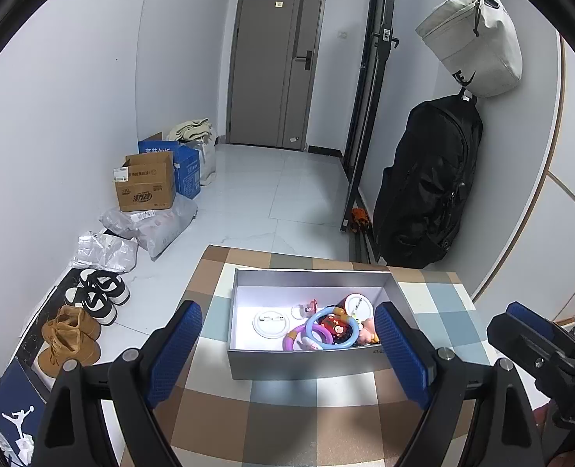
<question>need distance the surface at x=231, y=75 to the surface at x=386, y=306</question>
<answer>101.3in</answer>
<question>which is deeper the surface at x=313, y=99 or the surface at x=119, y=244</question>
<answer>the surface at x=313, y=99</answer>
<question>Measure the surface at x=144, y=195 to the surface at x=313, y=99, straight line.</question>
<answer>74.8in</answer>
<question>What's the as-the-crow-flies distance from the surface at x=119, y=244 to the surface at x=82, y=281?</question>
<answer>9.1in</answer>
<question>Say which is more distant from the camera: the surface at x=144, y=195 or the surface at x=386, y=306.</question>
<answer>the surface at x=144, y=195</answer>
